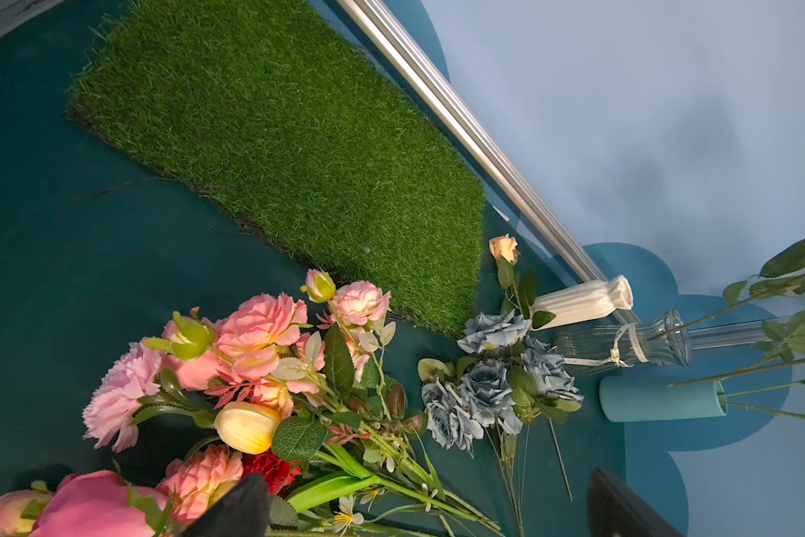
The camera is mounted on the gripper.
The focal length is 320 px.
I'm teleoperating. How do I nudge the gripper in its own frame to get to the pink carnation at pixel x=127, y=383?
19.6 cm to the left, 5.5 cm down and 9.8 cm forward

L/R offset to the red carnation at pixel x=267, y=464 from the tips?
4.6 cm to the left

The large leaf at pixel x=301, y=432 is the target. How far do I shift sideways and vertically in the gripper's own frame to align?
9.5 cm to the left and 11.1 cm down

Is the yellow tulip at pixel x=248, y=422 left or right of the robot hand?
left

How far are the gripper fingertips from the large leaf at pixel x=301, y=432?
about 18.3 cm

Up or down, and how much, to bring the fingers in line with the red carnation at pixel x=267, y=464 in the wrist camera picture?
0.6 cm up

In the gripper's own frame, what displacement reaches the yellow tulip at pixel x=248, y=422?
13.0 cm to the left, 9.6 cm down and 10.5 cm forward

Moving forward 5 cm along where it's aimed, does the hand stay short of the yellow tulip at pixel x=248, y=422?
yes

